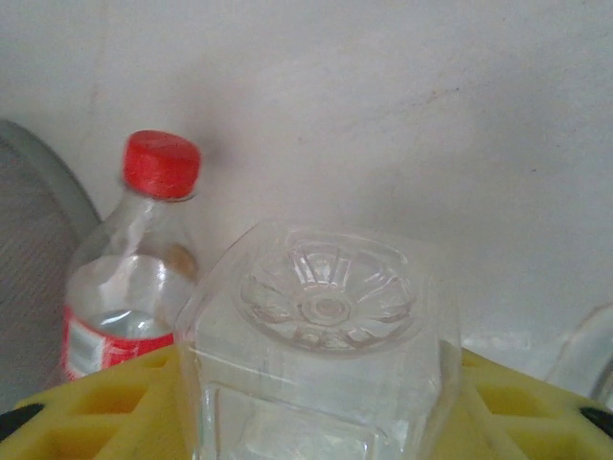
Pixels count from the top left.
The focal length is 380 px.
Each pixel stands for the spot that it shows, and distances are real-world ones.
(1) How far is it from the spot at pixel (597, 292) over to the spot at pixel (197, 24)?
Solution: 18.8cm
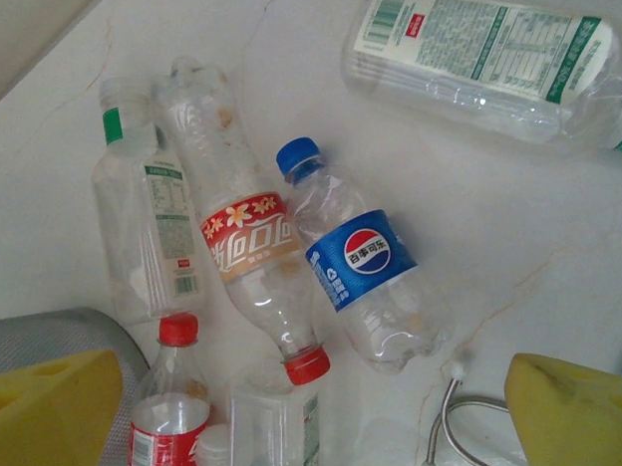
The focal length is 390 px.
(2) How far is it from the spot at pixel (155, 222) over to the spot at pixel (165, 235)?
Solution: 1.2cm
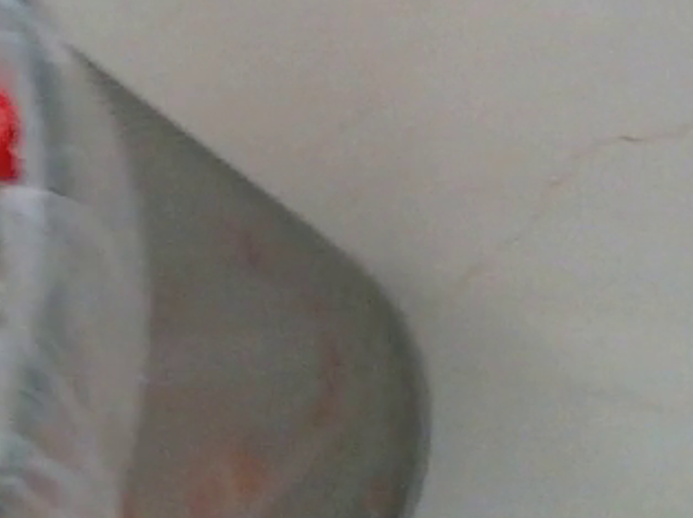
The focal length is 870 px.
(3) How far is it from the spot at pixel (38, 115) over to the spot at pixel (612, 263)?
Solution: 28.7cm
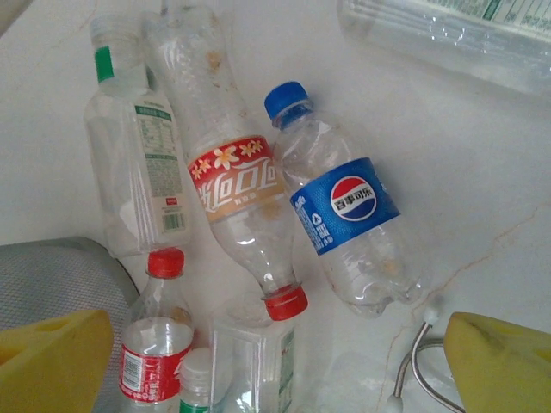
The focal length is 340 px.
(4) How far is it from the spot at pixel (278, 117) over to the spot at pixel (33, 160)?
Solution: 36.2cm
